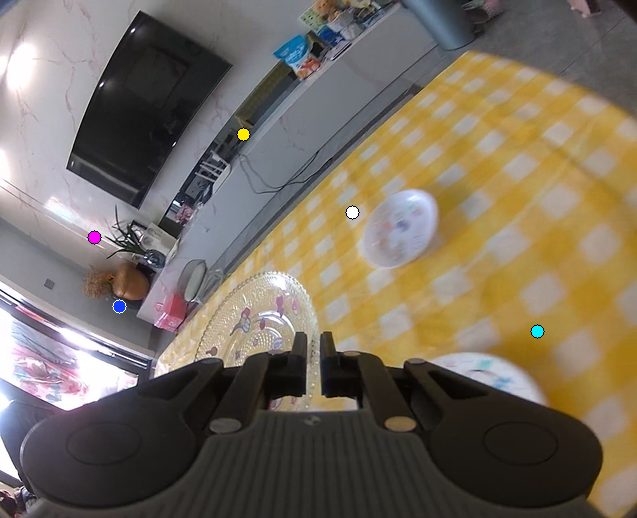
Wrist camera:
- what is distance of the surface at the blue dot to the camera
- The depth is 241.5 centimetres.
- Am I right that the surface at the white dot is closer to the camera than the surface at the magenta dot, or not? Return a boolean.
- True
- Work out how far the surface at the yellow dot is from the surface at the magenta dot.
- That's roughly 157.5 centimetres.
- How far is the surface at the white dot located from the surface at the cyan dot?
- Roughly 28.5 centimetres.
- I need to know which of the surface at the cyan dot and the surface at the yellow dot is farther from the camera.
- It's the surface at the yellow dot.
